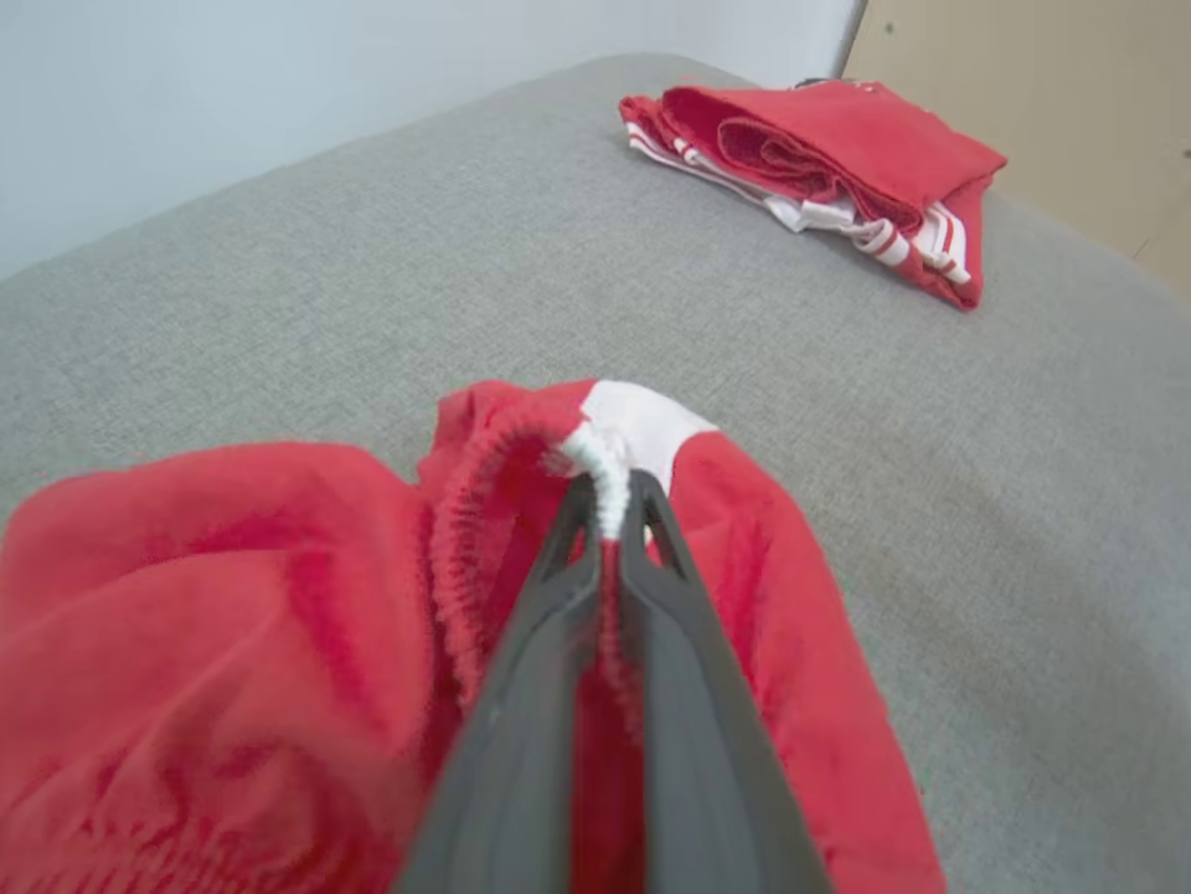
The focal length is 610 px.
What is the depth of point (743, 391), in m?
0.213
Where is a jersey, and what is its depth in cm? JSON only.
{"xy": [840, 163], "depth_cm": 26.6}
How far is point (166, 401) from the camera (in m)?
0.181
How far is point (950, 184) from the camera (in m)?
0.304
